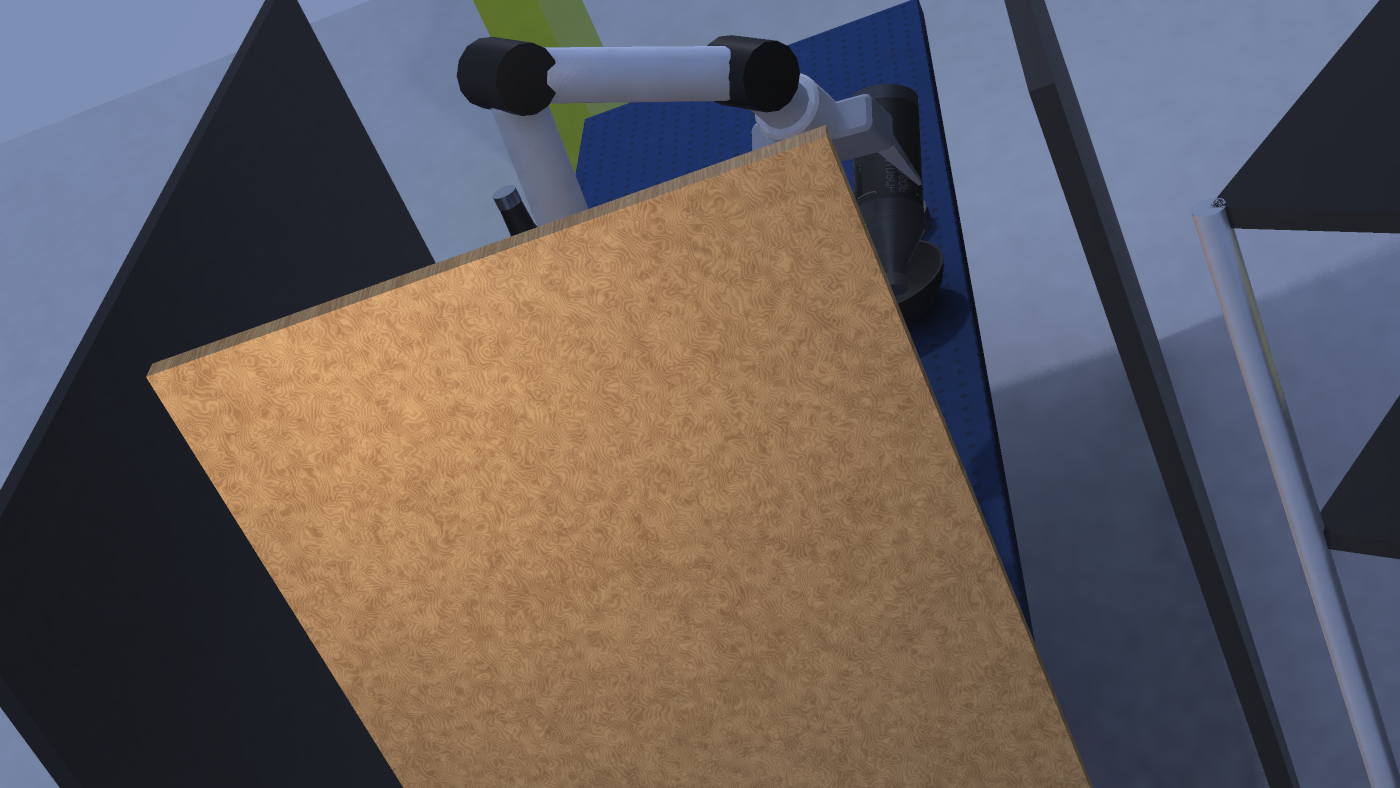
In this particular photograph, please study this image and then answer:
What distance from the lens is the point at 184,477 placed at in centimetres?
234.3

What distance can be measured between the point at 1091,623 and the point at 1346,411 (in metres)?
0.528

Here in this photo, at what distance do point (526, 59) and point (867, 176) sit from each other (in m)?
0.437

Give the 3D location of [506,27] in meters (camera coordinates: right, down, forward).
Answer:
(-0.417, -0.790, 4.554)

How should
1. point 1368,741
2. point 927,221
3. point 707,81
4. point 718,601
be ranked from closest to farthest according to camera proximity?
point 1368,741 < point 718,601 < point 707,81 < point 927,221

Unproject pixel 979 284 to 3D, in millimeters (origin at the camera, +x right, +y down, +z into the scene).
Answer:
(505, -198, 3818)

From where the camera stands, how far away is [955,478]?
5.475 feet

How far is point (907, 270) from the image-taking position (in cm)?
241.7

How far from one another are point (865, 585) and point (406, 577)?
37.6 cm

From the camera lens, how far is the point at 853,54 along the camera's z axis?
3051mm

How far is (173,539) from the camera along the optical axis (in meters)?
2.274

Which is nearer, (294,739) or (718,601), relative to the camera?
(718,601)

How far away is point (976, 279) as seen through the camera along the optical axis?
12.589 ft

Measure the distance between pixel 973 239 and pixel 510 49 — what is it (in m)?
2.262

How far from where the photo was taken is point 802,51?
3134mm

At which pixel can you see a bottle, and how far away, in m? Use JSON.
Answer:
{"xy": [892, 188], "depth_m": 2.095}

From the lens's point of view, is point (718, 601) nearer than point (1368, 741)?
No

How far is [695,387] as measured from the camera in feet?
5.348
